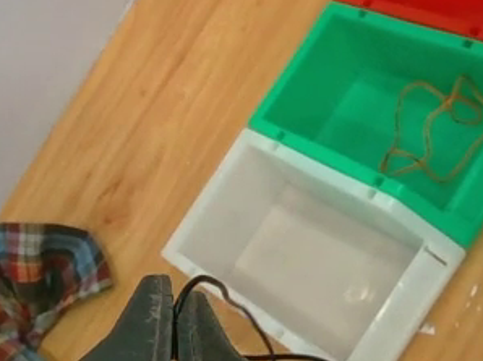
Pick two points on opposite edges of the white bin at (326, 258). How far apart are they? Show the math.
True size ≈ 18.6 cm
Edge pixels: (205, 184), (420, 325)
Size in the image = √((420 - 205)² + (325 - 184)²) = 257 px
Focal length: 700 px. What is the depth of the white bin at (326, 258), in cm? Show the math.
Distance = focal length × true size / size in the image = 700 × 18.6 / 257 = 50.7 cm
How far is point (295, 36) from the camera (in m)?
0.658
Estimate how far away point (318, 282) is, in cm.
54.9
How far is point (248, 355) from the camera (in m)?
0.557
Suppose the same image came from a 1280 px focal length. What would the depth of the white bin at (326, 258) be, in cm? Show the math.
Distance = focal length × true size / size in the image = 1280 × 18.6 / 257 = 92.6 cm
